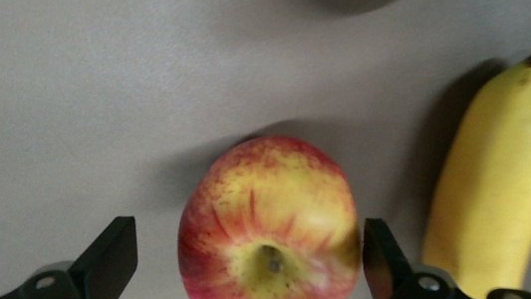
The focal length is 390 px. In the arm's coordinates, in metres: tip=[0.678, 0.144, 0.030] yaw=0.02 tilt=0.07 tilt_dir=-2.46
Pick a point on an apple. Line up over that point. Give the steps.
Apple: pixel (269, 229)
Going straight down, the gripper lands at: (249, 240)
Gap right in the picture ≈ 0.011 m
Gap up in the picture ≈ 0.022 m
Picture right, in the arm's axes = (cos(yaw), sin(yaw)) = (cos(0.02), sin(0.02)) = (1.000, 0.020)
Picture up, in the arm's axes = (-sin(yaw), cos(yaw)) = (-0.020, 1.000)
Move = gap right × picture right + gap up × picture up = 0.011 × (1.000, 0.020) + 0.022 × (-0.020, 1.000) = (0.011, 0.022) m
New position = tip + move = (0.678, 0.144) + (0.011, 0.022) = (0.689, 0.166) m
Distance to move = √(0.011² + 0.022²) = 0.025 m
Lined up before moving (within 0.02 m)? 0.025 ≥ 0.02, so no
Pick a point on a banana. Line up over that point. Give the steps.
Banana: pixel (508, 149)
Going straight down, the gripper lands at: (249, 240)
Gap right in the picture ≈ 0.104 m
Gap up in the picture ≈ 0.039 m
Picture right, in the arm's axes = (cos(yaw), sin(yaw)) = (cos(0.02), sin(0.02)) = (1.000, 0.020)
Picture up, in the arm's axes = (-sin(yaw), cos(yaw)) = (-0.020, 1.000)
Move = gap right × picture right + gap up × picture up = 0.104 × (1.000, 0.020) + 0.039 × (-0.020, 1.000) = (0.103, 0.041) m
New position = tip + move = (0.678, 0.144) + (0.103, 0.041) = (0.781, 0.185) m
Distance to move = √(0.103² + 0.041²) = 0.111 m
Lined up before moving (within 0.02 m)? 0.111 ≥ 0.02, so no
